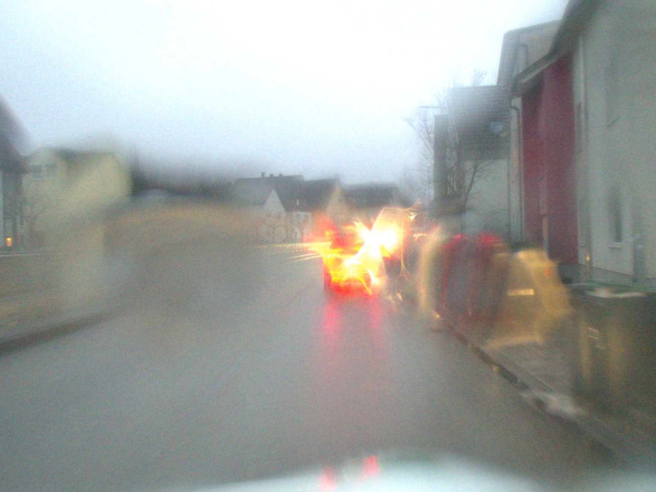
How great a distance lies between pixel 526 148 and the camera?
78.3ft

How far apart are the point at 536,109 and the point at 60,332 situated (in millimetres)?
18322

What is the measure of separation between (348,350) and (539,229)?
15.9 meters

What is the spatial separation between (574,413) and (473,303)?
658 centimetres

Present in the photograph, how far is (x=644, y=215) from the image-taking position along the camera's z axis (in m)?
12.9

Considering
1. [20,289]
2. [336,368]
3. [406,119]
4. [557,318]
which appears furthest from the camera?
[406,119]

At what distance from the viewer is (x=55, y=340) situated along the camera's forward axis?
10.1m

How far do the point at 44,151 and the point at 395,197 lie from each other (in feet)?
105

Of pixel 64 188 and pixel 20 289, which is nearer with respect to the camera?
pixel 20 289

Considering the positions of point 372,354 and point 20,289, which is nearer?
point 372,354

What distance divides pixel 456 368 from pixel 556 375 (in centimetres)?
128

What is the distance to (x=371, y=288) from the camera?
784 inches

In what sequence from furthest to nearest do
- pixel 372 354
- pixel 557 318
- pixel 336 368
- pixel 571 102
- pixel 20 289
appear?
pixel 571 102 > pixel 557 318 > pixel 20 289 > pixel 372 354 > pixel 336 368

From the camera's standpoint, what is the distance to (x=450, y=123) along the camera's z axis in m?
17.2

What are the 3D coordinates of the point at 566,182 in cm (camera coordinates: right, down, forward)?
(752, -191, 2119)

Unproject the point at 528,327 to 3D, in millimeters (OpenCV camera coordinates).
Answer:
(3434, 1334, 11581)

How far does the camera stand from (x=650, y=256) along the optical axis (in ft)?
41.8

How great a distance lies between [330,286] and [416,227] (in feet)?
82.0

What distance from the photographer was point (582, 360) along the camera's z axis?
6587 millimetres

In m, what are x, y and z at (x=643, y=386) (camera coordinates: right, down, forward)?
(2.74, 1.17, 5.84)

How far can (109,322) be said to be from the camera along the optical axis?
12512mm

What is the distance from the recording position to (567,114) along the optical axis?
2119 cm

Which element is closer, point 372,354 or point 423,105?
point 372,354
